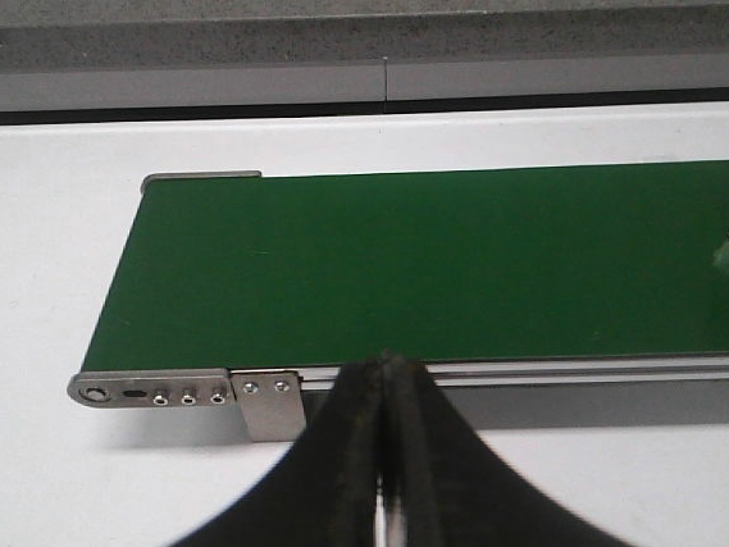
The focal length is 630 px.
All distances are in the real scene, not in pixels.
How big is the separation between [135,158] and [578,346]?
40.3 centimetres

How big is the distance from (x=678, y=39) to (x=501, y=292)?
0.33m

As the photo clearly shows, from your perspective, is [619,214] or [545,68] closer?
[619,214]

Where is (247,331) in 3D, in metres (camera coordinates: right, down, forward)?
(-0.061, 0.030, 0.332)

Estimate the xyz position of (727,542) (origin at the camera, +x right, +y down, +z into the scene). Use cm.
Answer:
(18.2, 13.5, 31.7)

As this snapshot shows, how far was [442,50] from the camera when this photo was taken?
0.53 meters

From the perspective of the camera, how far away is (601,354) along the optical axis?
312 mm

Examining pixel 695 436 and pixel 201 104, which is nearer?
pixel 695 436

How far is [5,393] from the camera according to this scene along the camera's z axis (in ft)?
1.29

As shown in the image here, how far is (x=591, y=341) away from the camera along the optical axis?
1.040ft

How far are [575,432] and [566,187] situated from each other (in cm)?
15.0

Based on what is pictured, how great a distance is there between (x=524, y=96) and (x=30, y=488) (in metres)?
0.48

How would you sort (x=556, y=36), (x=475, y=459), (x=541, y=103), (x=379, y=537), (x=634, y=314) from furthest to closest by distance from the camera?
1. (x=541, y=103)
2. (x=556, y=36)
3. (x=634, y=314)
4. (x=379, y=537)
5. (x=475, y=459)

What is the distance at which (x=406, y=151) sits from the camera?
1.759ft

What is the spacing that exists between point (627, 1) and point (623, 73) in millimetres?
67

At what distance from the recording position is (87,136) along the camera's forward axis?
56.6 centimetres

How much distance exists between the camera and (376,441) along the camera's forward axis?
3.76 inches

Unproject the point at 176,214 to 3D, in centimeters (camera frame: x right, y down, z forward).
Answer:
(-11.7, -3.7, 39.5)

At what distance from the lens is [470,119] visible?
1.849ft

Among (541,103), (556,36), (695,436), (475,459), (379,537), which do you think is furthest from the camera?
(541,103)

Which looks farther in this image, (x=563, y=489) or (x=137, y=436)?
(x=137, y=436)

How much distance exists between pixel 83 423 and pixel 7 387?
6.1 cm

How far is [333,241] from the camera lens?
374 millimetres
